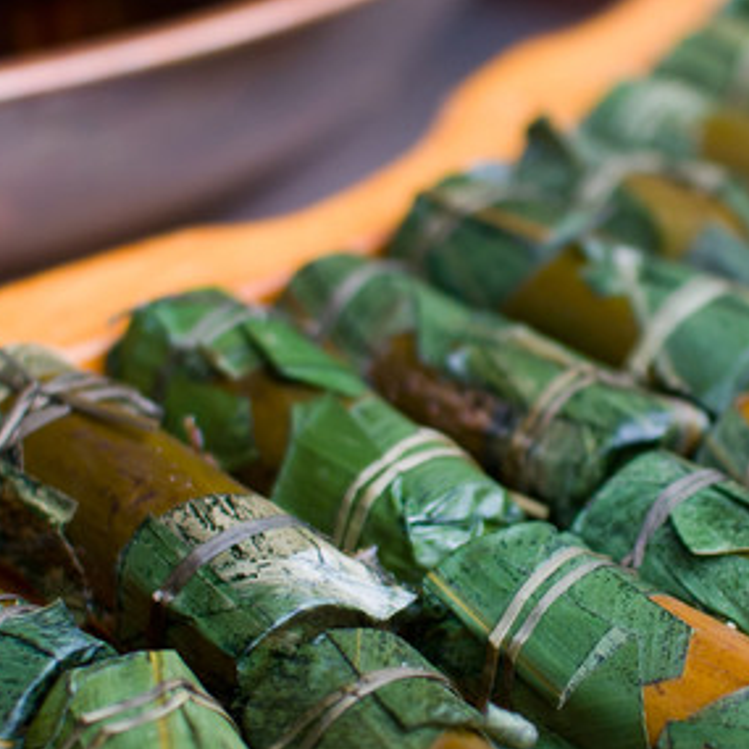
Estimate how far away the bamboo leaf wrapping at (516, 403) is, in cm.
83.9
